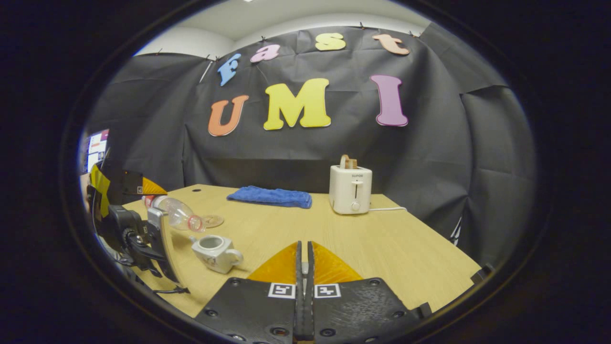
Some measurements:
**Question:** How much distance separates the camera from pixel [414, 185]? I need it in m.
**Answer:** About 0.589 m.

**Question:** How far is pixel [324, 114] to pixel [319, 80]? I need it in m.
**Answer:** About 0.244 m.

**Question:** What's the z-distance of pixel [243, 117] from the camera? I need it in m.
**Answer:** About 0.796 m.

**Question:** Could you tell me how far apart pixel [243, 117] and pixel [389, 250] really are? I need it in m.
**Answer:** About 0.974 m.

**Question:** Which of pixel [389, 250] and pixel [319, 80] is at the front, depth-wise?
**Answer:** Pixel [389, 250].

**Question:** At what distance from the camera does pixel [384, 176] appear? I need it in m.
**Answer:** About 0.653 m.

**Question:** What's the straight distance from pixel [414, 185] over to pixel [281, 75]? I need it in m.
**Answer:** About 0.986 m.

